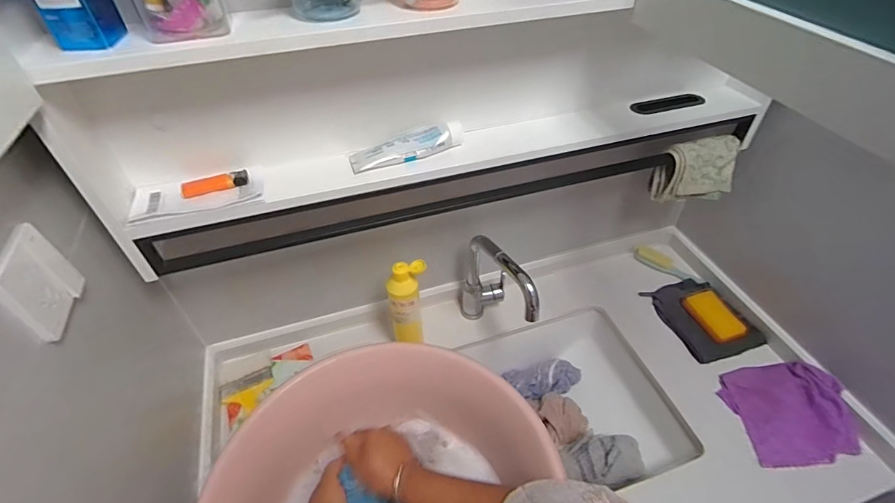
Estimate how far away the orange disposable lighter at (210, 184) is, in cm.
58.8
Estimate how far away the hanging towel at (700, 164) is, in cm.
79.4
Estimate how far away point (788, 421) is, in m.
0.729
